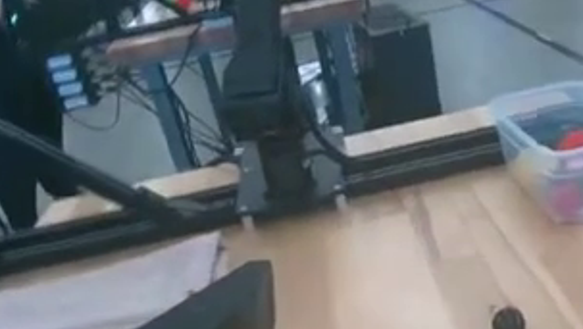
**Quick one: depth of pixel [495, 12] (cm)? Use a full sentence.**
Pixel [495, 12] has a depth from the camera of 439.8 cm.

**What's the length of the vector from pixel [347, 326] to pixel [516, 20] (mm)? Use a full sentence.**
Measured point to point, pixel [347, 326] and pixel [516, 20] are 4158 mm apart.

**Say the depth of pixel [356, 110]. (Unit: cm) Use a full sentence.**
The estimated depth of pixel [356, 110] from the camera is 225.4 cm.

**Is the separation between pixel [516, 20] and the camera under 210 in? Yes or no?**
yes

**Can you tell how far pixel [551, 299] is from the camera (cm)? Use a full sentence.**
From the lens, pixel [551, 299] is about 47.7 cm away.

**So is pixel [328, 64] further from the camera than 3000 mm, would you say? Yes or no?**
no

